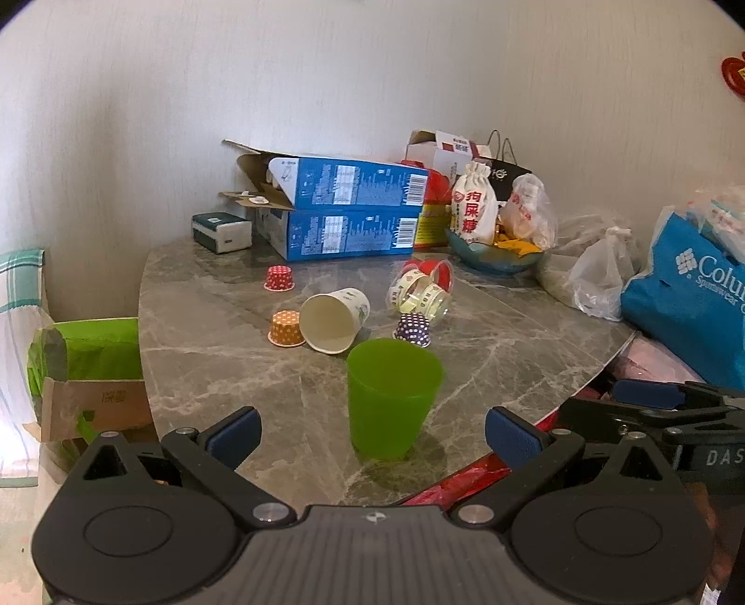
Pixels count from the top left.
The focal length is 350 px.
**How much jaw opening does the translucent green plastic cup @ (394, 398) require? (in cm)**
6.4cm

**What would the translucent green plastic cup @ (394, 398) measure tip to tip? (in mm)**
102mm

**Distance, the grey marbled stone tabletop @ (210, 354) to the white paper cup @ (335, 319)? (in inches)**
6.1in

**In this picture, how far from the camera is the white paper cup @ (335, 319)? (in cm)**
38.7cm

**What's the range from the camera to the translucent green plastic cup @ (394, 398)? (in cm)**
23.2cm

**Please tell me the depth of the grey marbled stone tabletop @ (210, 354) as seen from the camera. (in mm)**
373mm

